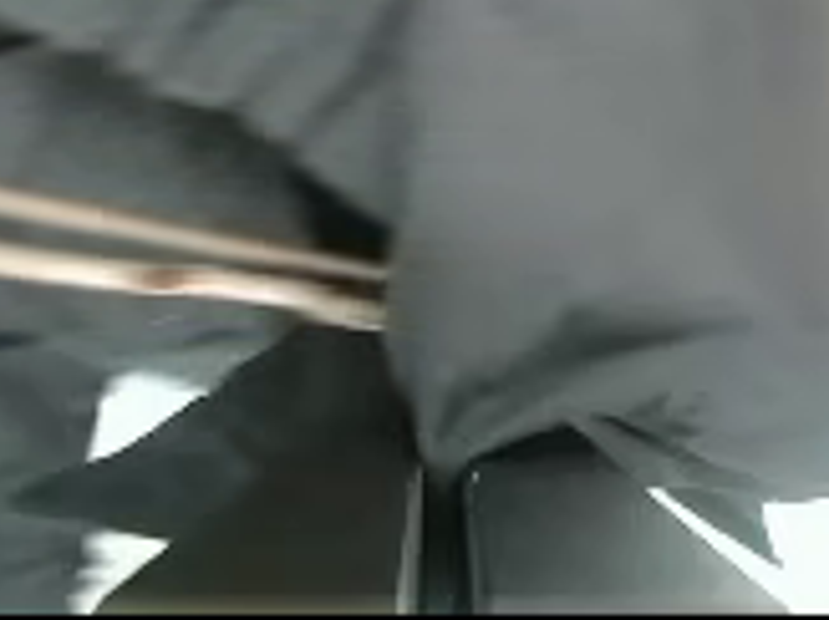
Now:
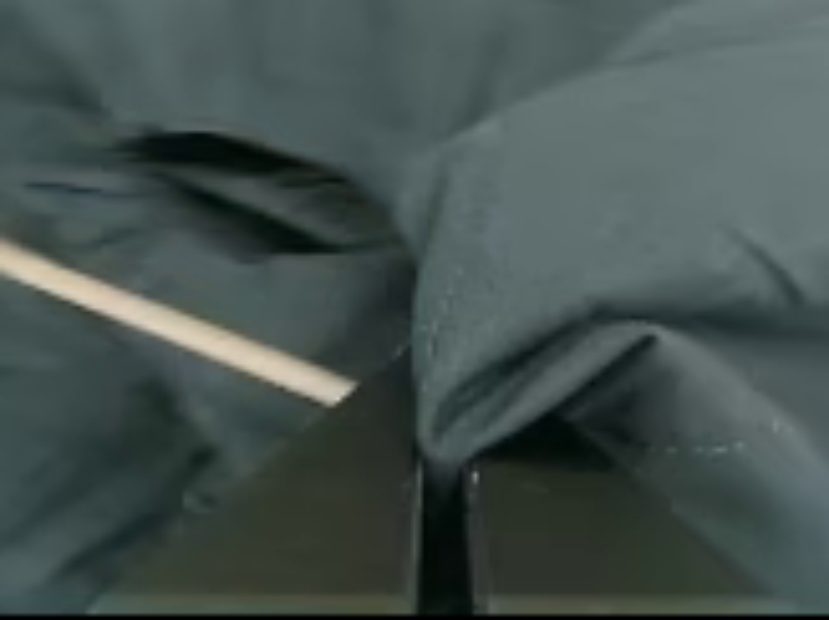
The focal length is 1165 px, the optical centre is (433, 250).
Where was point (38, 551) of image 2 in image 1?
out of view
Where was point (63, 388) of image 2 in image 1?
out of view
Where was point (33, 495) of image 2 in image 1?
out of view
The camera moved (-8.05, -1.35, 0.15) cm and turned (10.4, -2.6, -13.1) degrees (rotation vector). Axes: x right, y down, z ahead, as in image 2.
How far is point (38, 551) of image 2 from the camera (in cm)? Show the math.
Same point in image 1: out of view, so can't triangulate
Estimated depth ≈ 48.9 cm
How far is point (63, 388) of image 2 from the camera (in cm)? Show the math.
Same point in image 1: out of view, so can't triangulate
Estimated depth ≈ 48.8 cm
